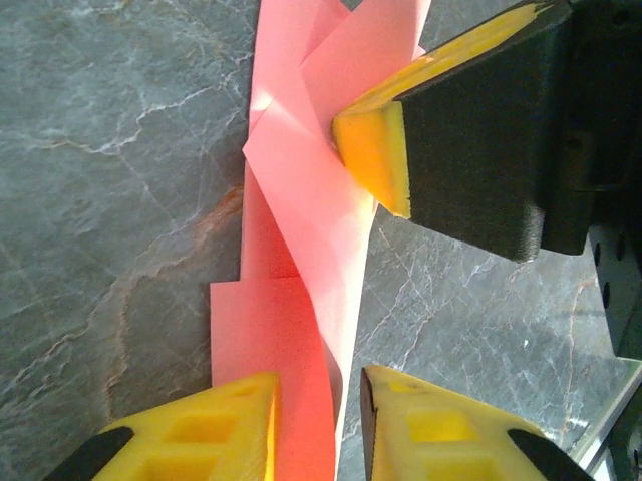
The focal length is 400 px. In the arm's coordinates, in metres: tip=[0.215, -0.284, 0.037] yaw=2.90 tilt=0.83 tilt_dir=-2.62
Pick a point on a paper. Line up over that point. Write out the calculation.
Paper: pixel (291, 331)
Going straight down, the gripper lands at: (267, 367)
Error right in the picture ≈ 0.008 m
Error up in the picture ≈ 0.010 m
Picture right, in the arm's axes = (cos(yaw), sin(yaw)) = (cos(2.90), sin(2.90)) = (-0.971, 0.239)
Picture up, in the arm's axes = (-sin(yaw), cos(yaw)) = (-0.239, -0.971)
Move = error right × picture right + error up × picture up = 0.008 × (-0.971, 0.239) + 0.010 × (-0.239, -0.971) = (-0.010, -0.008) m
Goal = tip + move = (0.215, -0.284) + (-0.010, -0.008) = (0.205, -0.292) m
Distance to move = √((-0.010)² + (-0.008)²) = 0.013 m
Lined up already (within 0.02 m)? 0.013 < 0.02, so yes
